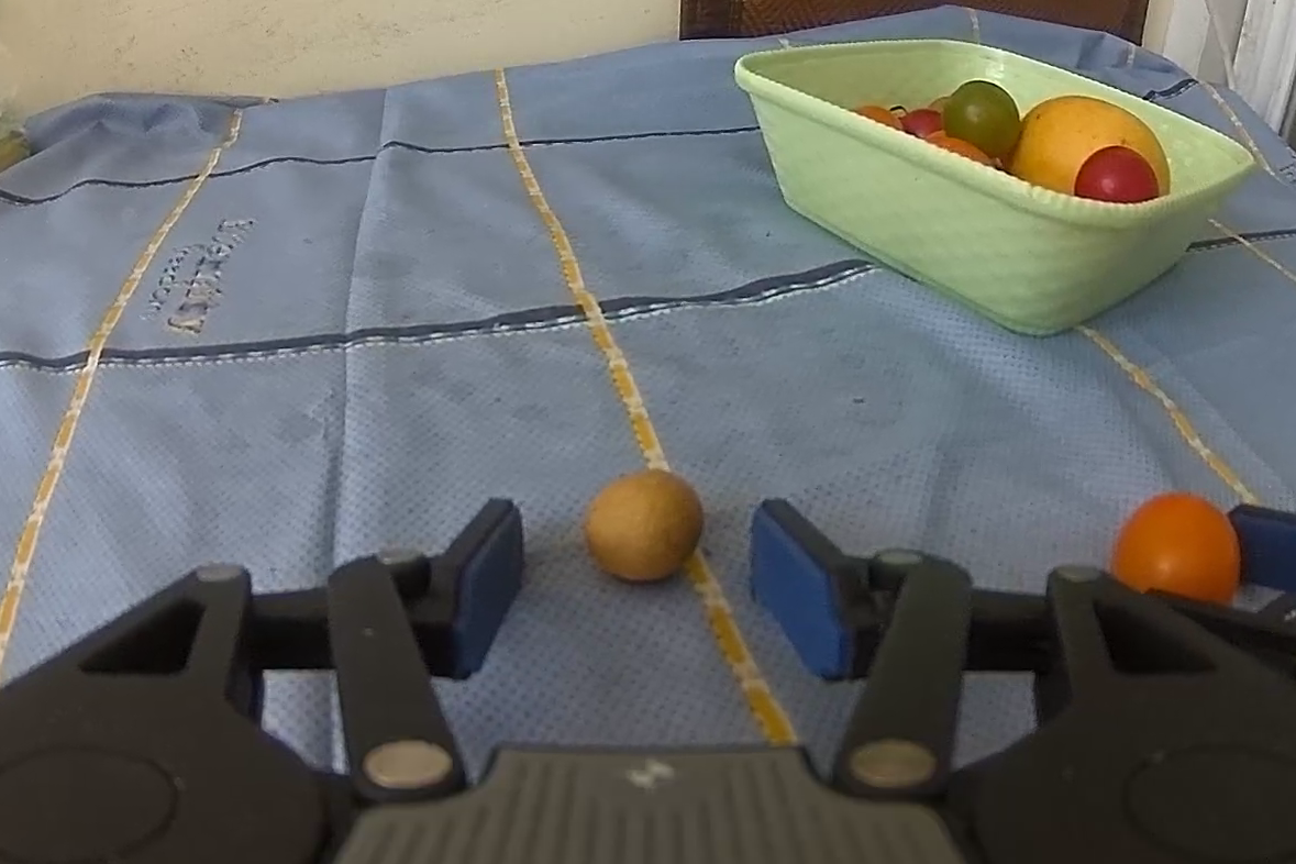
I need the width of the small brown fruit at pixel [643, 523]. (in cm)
2.3 centimeters
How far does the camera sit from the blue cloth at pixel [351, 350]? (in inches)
8.7 inches
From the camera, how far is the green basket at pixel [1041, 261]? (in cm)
21.6 centimeters
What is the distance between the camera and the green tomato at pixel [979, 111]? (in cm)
25.7 centimeters
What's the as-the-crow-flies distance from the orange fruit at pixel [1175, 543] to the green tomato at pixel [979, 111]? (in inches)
6.6 inches
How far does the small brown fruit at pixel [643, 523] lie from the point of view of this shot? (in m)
0.152 meters
